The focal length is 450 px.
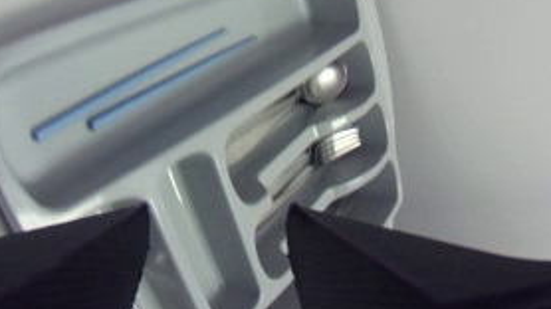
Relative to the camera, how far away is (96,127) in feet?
0.792

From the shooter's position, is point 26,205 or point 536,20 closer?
point 26,205

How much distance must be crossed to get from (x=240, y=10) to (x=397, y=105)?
1.348 feet

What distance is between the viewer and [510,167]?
2.129 ft

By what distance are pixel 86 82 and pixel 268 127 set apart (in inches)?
6.92

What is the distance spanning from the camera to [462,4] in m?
0.562

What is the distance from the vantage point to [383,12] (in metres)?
0.627

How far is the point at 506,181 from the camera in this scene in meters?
0.665

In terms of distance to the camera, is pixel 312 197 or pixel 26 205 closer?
pixel 26 205

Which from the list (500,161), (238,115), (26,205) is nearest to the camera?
(26,205)

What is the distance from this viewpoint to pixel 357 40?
0.409m

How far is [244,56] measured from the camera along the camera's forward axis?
35.8 centimetres

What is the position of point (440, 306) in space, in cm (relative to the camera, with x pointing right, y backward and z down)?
(2.3, -5.6, 2.1)

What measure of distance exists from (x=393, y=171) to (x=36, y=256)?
43.8 cm

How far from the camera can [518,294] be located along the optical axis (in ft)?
0.174

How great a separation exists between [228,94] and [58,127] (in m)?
0.125

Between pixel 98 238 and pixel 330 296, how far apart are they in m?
0.055

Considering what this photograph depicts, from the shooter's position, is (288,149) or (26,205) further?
(288,149)

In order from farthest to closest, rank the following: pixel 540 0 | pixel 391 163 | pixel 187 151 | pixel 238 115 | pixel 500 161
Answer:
pixel 500 161 → pixel 540 0 → pixel 391 163 → pixel 238 115 → pixel 187 151

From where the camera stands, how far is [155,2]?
0.744ft

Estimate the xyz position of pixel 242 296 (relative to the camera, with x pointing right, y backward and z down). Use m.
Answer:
(-0.021, -0.306, 0.100)

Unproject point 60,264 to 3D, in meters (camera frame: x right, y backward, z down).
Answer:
(-0.037, -0.072, 0.021)

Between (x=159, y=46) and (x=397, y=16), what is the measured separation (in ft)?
1.443
